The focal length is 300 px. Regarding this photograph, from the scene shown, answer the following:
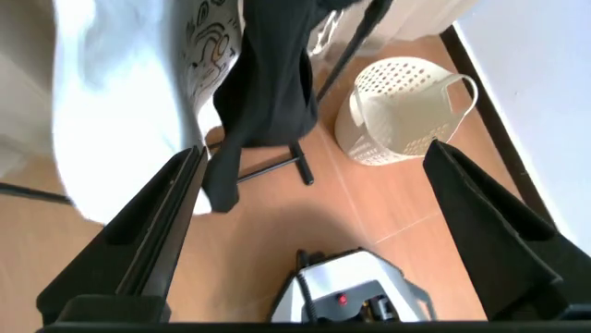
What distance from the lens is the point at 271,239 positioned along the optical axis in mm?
1200

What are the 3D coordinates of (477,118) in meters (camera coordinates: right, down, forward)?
(0.939, -0.249, 1.535)

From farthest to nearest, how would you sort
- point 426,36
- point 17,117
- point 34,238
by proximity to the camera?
1. point 426,36
2. point 34,238
3. point 17,117

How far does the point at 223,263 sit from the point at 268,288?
0.642 feet

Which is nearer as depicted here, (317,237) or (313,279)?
(313,279)

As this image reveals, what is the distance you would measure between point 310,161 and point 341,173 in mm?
144

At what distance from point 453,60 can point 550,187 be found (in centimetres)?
76.3

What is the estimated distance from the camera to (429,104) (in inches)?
47.99

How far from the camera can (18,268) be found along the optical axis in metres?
1.033

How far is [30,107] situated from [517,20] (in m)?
1.763

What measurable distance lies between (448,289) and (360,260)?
0.589 m

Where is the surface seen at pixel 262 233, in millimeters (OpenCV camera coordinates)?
(-126, 263, 1199)

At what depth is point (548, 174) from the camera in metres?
1.326

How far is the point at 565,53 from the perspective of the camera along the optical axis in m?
1.120

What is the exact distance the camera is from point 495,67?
139.5 centimetres

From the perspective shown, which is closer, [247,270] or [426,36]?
[247,270]

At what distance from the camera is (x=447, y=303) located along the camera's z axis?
4.179ft

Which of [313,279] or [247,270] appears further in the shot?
[247,270]

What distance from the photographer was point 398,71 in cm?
120.0

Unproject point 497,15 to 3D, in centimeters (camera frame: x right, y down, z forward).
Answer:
(89.0, -66.8, 131.1)

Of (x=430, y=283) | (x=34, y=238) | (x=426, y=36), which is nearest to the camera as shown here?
(x=34, y=238)

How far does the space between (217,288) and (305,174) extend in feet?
1.820

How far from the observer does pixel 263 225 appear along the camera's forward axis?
1.206 m
